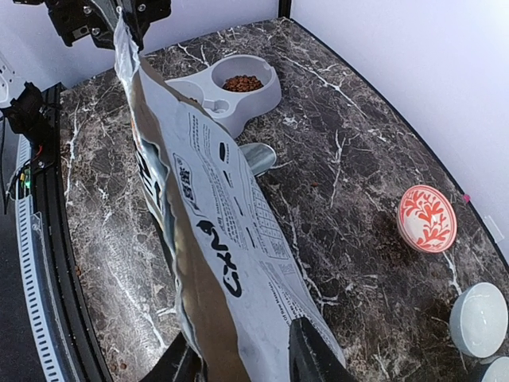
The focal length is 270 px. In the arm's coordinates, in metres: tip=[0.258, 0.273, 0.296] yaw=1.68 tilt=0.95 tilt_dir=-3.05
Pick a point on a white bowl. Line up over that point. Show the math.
White bowl: at (469, 312)
Going straight down, the gripper lands at: (247, 330)
Gap right in the picture ≈ 0.354 m
Gap up in the picture ≈ -0.021 m (measured in the arm's xy plane; from this camera angle, the point appears above the landing spot)
Picture right, in the arm's axes = (cos(yaw), sin(yaw)) = (cos(1.68), sin(1.68)) = (-0.109, 0.994)
Picture up, in the arm's axes = (-sin(yaw), cos(yaw)) = (-0.994, -0.109)
Move = gap right × picture right + gap up × picture up = 0.354 × (-0.109, 0.994) + (-0.021) × (-0.994, -0.109) = (-0.018, 0.354) m
Goal = tip + move = (0.258, 0.273) + (-0.018, 0.354) = (0.240, 0.627) m
Distance to move = √((-0.018)² + 0.354²) = 0.354 m
Lined up before the move (within 0.02 m)? 0.354 ≥ 0.02, so no
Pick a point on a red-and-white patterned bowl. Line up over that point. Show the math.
Red-and-white patterned bowl: at (426, 216)
Going straight down, the gripper lands at: (247, 330)
Gap right in the picture ≈ 0.312 m
Gap up in the picture ≈ 0.155 m
Picture right, in the arm's axes = (cos(yaw), sin(yaw)) = (cos(1.68), sin(1.68)) = (-0.109, 0.994)
Picture up, in the arm's axes = (-sin(yaw), cos(yaw)) = (-0.994, -0.109)
Move = gap right × picture right + gap up × picture up = 0.312 × (-0.109, 0.994) + 0.155 × (-0.994, -0.109) = (-0.188, 0.293) m
Goal = tip + move = (0.258, 0.273) + (-0.188, 0.293) = (0.070, 0.566) m
Distance to move = √((-0.188)² + 0.293²) = 0.348 m
Lined up before the move (within 0.02 m)? 0.348 ≥ 0.02, so no
